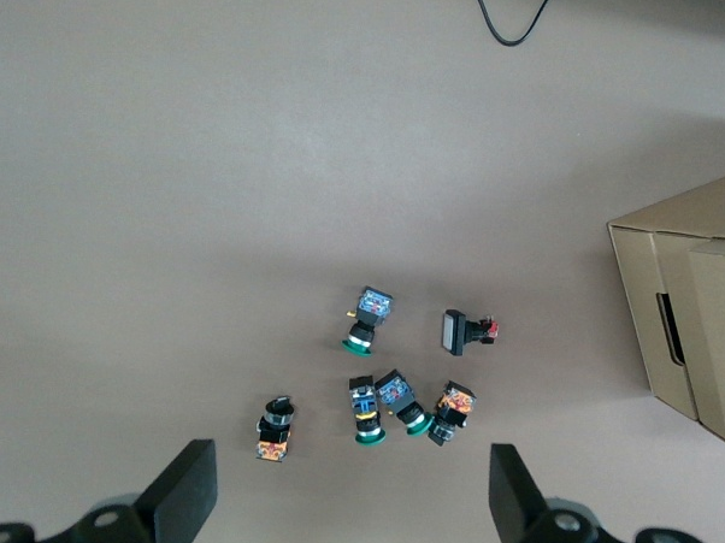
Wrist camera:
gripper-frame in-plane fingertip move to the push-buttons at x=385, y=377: Right 0.5 inches / down 4.1 inches
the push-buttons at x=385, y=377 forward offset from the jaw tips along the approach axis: 16.0 inches
